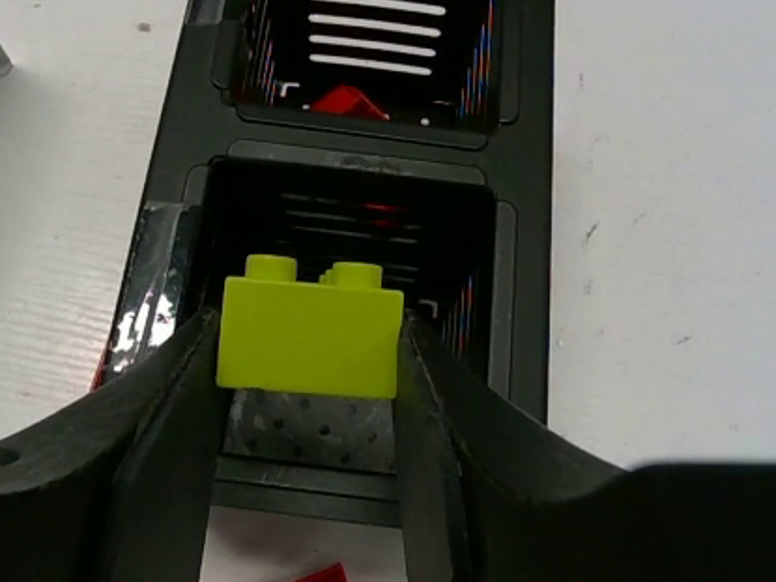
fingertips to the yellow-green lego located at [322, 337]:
2.3 centimeters.
